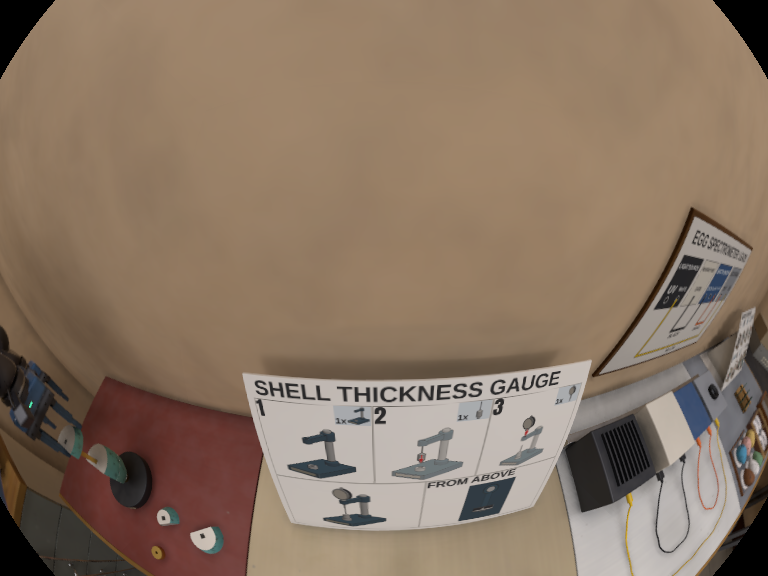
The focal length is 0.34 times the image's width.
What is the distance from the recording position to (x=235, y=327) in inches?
11.13

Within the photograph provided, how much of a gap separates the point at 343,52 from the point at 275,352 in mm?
323

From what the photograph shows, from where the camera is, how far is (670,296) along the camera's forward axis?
0.826ft

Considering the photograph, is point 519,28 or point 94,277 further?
point 94,277

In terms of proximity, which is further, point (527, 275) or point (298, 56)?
point (527, 275)

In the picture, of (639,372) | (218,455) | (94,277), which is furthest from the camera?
(639,372)

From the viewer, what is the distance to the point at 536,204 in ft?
0.626

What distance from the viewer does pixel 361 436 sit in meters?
0.262

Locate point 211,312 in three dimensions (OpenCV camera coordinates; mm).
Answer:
(-206, 29, 267)

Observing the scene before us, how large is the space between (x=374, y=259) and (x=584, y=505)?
1.867ft

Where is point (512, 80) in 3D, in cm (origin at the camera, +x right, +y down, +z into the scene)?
(9.1, -14.7, 13.0)

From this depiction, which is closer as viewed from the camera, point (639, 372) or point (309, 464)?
point (309, 464)

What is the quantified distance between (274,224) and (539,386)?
325mm

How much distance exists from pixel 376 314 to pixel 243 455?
0.414 meters

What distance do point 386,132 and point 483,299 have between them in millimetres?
183

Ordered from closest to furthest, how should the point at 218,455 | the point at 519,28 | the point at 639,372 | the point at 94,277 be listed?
the point at 519,28 < the point at 94,277 < the point at 218,455 < the point at 639,372

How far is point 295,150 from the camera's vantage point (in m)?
0.166

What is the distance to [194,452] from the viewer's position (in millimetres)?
368

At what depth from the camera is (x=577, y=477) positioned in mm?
311

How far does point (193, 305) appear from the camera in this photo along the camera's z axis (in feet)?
0.855

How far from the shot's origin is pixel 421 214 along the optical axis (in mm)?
200

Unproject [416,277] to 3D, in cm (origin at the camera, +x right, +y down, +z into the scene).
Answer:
(3.0, -1.0, 23.9)

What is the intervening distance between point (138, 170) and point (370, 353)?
0.327 meters
